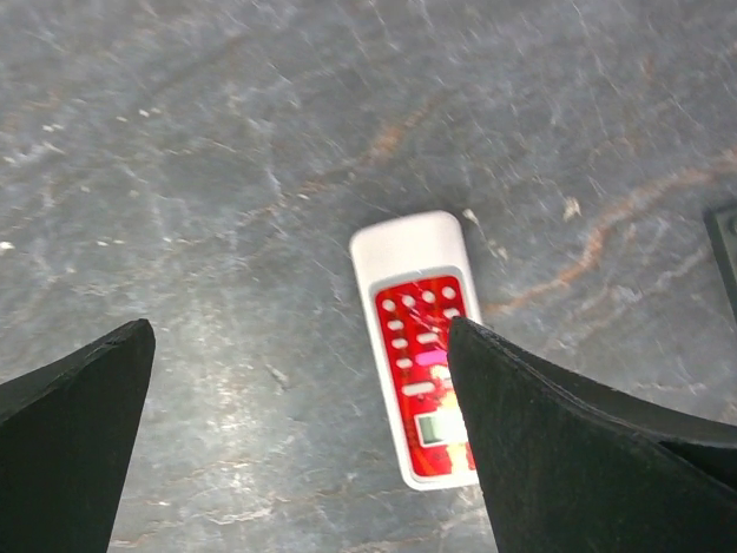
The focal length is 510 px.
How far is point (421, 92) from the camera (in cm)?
25.8
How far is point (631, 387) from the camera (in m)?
0.25
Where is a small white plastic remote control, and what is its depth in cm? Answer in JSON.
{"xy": [407, 251], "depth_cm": 24.6}
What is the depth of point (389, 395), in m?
0.25
